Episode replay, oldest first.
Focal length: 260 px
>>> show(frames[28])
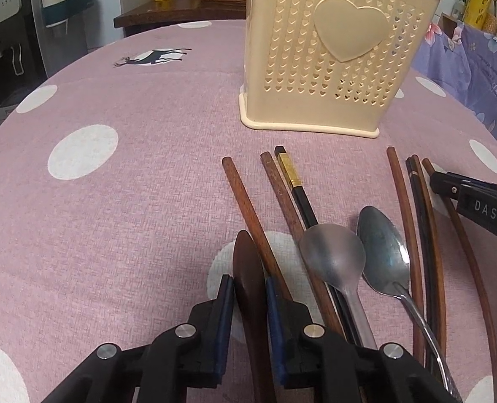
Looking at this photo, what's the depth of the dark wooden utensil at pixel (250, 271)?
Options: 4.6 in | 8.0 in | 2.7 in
4.6 in
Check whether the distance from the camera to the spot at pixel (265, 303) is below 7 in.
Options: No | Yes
Yes
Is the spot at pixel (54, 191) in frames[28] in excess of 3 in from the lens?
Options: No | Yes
Yes
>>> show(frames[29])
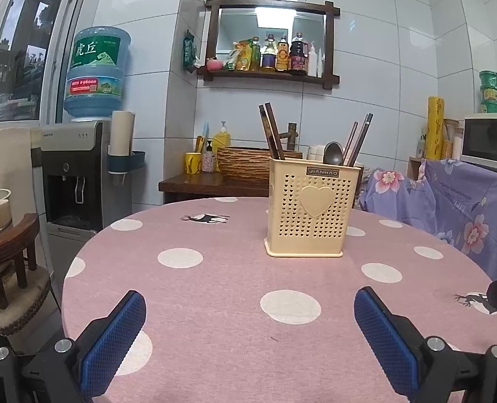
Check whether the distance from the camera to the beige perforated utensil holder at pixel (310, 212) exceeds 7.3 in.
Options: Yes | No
Yes
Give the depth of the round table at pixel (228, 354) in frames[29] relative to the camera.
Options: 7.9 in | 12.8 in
7.9 in
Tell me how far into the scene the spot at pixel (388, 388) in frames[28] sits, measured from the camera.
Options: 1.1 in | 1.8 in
1.8 in
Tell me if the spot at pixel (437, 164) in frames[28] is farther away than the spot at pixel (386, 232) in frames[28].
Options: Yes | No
Yes
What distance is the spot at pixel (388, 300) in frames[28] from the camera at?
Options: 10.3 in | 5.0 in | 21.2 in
5.0 in
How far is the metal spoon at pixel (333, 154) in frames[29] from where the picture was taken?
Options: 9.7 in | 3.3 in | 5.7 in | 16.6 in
16.6 in
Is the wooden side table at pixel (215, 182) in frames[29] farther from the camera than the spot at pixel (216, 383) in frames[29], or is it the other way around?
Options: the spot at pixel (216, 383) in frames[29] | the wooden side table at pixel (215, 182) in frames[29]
the wooden side table at pixel (215, 182) in frames[29]
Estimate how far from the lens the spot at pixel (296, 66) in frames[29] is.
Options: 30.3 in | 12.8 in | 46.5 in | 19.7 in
46.5 in
